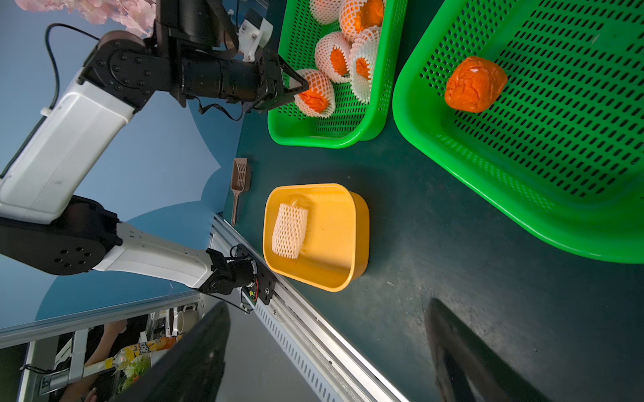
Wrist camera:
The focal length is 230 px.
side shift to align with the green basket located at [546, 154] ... 0.25 m to the right.
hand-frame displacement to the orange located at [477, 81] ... 0.17 m to the right, 0.08 m up, 0.22 m forward.
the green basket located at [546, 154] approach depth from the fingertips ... 0.18 m.
